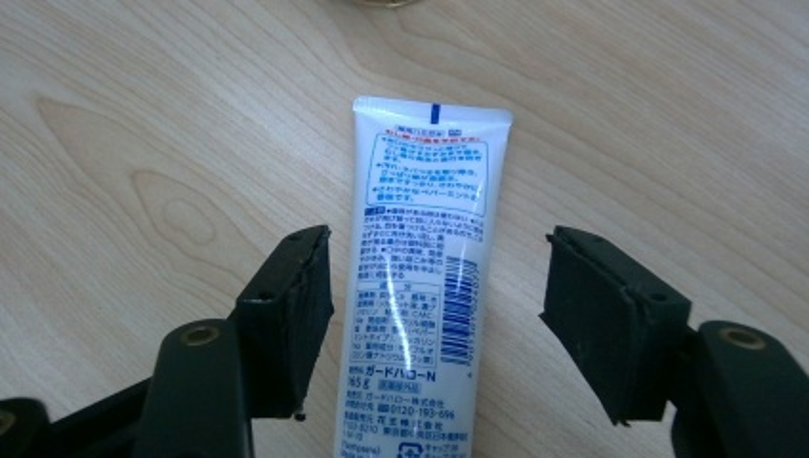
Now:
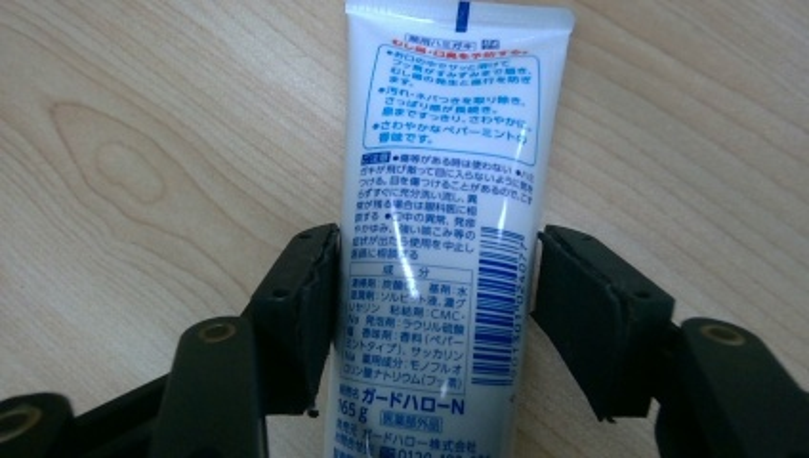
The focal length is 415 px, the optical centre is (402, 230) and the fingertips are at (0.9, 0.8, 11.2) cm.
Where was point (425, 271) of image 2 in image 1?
[408, 285]
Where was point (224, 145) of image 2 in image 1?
[261, 202]
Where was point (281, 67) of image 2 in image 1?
[305, 146]
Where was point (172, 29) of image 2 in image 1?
[226, 119]
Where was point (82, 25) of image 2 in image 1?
[160, 116]
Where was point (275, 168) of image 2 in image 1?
[299, 219]
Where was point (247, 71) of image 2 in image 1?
[280, 149]
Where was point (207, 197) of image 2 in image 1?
[246, 240]
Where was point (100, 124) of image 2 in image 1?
[168, 186]
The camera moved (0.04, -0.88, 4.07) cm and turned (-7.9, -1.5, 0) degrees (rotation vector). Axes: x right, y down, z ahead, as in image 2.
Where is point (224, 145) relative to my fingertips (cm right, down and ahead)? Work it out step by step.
Same point in image 1: (261, 202)
Lens distortion: small
Without the rotation = (261, 202) rotated by (7.9, 1.5, 0) degrees = (270, 144)
Disparity in x = 270 − 224 = 46 px
Pixels from centre = 270 − 402 = -132 px
Depth = (focal length × move right − pixels from centre × move ahead) ÷ disparity = (415 × 0.04 − (-132) × 4.07) ÷ 46 = (16.6 − (-537.24)) ÷ 46 = 553.84 ÷ 46 = 12.0 cm
Right of the camera = (x − centre x) × depth ÷ focal length = (224 − 402) × 12.0 ÷ 415 = -5.1 cm
Down from the camera = (y − centre y) × depth ÷ focal length = (145 − 230) × 12.0 ÷ 415 = -2.5 cm
Offset = (right, down, depth) − fingertips = (-5.1, -2.5, 12.0) − (0.9, 0.8, 11.2) = (-6.0, -3.3, 0.8) cm
Between the fingers? no
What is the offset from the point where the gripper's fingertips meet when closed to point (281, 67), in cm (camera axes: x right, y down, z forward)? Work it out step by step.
Same point in image 1: (305, 146)
Lens distortion: small
Without the rotation = (305, 146) rotated by (7.9, 1.5, 0) degrees = (313, 85)
Disparity in x = 313 − 281 = 32 px
Pixels from centre = 313 − 402 = -89 px
Depth = (focal length × move right − pixels from centre × move ahead) ÷ disparity = (415 × 0.04 − (-89) × 4.07) ÷ 32 = (16.6 − (-362.23)) ÷ 32 = 378.83 ÷ 32 = 11.8 cm
Right of the camera = (x − centre x) × depth ÷ focal length = (281 − 402) × 11.8 ÷ 415 = -3.4 cm
Down from the camera = (y − centre y) × depth ÷ focal length = (67 − 230) × 11.8 ÷ 415 = -4.6 cm
Offset = (right, down, depth) − fingertips = (-3.4, -4.6, 11.8) − (0.9, 0.8, 11.2) = (-4.3, -5.4, 0.6) cm
Between the fingers? no
